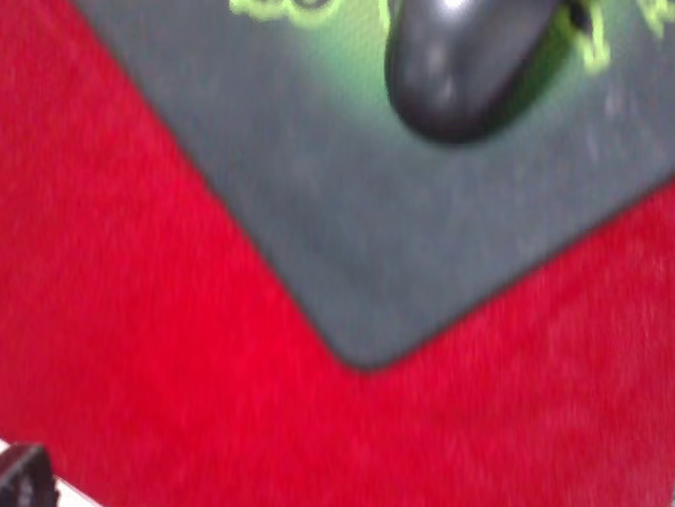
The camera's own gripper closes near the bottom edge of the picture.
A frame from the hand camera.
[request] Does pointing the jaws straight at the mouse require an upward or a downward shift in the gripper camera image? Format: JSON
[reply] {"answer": "up"}
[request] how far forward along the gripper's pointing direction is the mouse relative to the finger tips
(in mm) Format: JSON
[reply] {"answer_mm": 206}
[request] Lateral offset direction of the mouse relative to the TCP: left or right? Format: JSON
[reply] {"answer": "right"}
